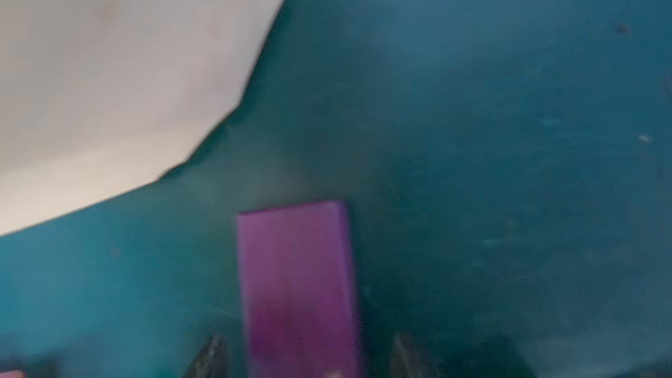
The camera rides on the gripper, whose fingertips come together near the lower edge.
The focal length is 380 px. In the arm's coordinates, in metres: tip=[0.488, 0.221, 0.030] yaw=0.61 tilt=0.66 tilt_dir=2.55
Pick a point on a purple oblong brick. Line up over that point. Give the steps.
Purple oblong brick: at (297, 322)
Going straight down, the gripper lands at: (304, 360)
Offset right in the image ≈ -0.001 m
Offset up in the image ≈ 0.008 m
Image right, in the arm's axes = (cos(yaw), sin(yaw)) = (cos(0.61), sin(0.61)) = (0.820, 0.573)
Image up, in the arm's axes = (-sin(yaw), cos(yaw)) = (-0.573, 0.820)
Move = offset right · image right + offset up · image up = -0.001 · (0.820, 0.573) + 0.008 · (-0.573, 0.820) = (-0.005, 0.006) m
Goal = tip + move = (0.488, 0.221) + (-0.005, 0.006) = (0.483, 0.227) m
Distance to move = √((-0.005)² + 0.006²) = 0.008 m
Lined up to begin with (within 0.02 m)? 0.008 < 0.02, so yes
